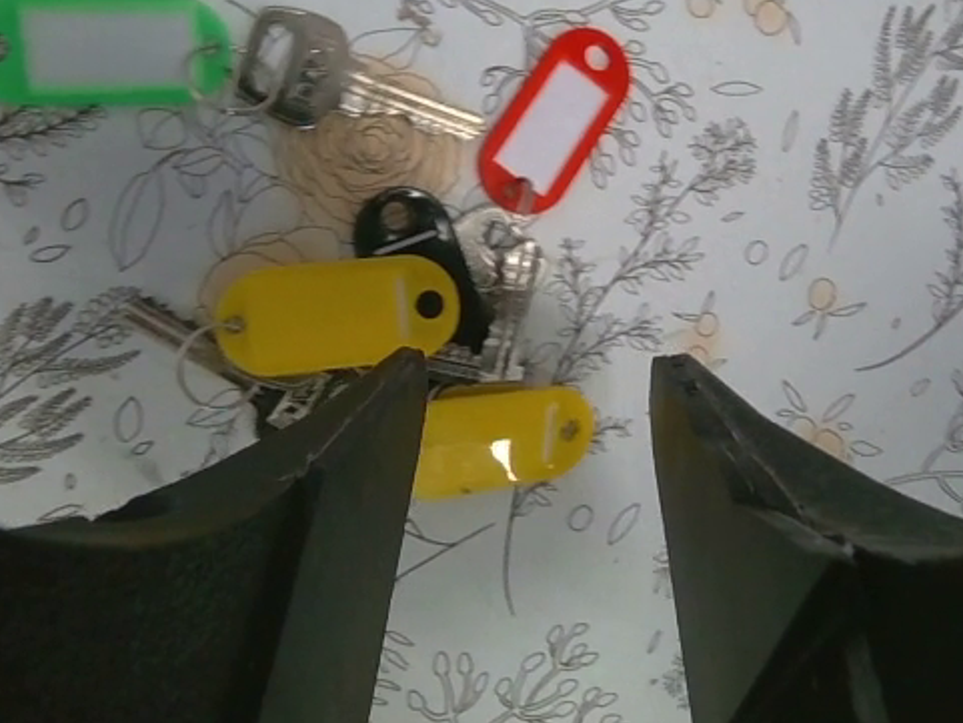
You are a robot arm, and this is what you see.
Hauling the silver key near (x=299, y=69) over to the red-rimmed tag near (x=557, y=119), which side of the silver key near (x=299, y=69) is the trailing side, left or right?
(a) right
(b) left

b

If the camera photo were rotated 180 degrees, which side of the silver key near (x=299, y=69) would the green tag near (x=91, y=49) appear on: left or right?
(a) right
(b) left

a

If the arm jogs its gripper a bit to the left in the camera image, does that move it away from or toward the green tag near (x=91, y=49)?
(a) away from
(b) toward

b

